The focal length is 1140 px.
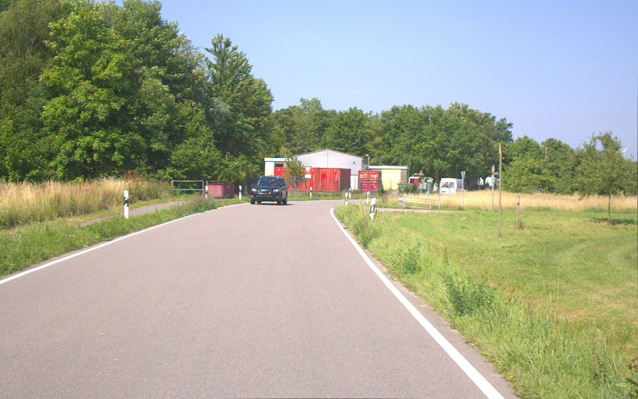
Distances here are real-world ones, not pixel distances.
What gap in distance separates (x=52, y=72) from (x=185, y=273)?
201 ft

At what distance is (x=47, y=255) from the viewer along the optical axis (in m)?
20.4

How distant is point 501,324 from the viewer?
10742mm

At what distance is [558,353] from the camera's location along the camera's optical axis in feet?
29.1

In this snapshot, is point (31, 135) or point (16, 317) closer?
point (16, 317)

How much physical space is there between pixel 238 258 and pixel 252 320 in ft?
30.7

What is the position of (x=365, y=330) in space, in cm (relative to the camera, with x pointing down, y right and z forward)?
(137, 49, 1165)

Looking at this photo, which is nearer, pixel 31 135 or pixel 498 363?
pixel 498 363

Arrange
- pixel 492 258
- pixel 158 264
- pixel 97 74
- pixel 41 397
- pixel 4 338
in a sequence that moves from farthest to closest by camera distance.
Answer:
pixel 97 74 > pixel 492 258 > pixel 158 264 > pixel 4 338 > pixel 41 397

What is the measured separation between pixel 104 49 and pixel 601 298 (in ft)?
190

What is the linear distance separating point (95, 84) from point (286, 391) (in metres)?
67.9

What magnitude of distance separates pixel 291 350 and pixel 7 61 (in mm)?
72629

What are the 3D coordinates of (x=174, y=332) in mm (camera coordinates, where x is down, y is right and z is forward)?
(1341, -1398, 11193)

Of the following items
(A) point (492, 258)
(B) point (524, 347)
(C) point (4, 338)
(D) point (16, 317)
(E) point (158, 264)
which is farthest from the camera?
(A) point (492, 258)

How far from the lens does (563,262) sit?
3165 cm

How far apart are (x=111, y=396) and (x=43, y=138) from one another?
70086mm

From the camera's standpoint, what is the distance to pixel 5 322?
1188 cm

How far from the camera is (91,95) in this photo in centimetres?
7398

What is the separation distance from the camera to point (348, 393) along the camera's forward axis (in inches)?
320

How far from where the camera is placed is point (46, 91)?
3056 inches

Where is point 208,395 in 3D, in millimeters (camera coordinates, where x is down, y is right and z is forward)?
(1405, -763, 8056)

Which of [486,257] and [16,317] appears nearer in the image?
[16,317]

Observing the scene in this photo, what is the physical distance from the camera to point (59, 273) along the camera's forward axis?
17.9m
